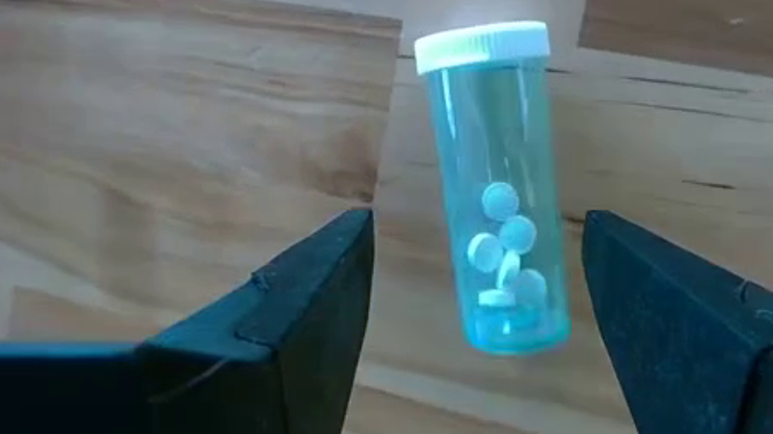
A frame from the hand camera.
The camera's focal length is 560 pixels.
1. Would the white cap at (505, 40) appear on the left or right if this photo were shown unmirrored?
Right.
2. Would tapping the white cap at (505, 40) from the right move it closer to the middle of the image?
Yes.
